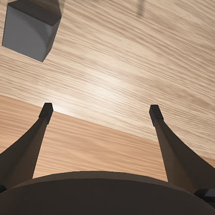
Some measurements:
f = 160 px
Q: does the cube fall within 0.2m of gripper tips
Return a boolean.
A: True
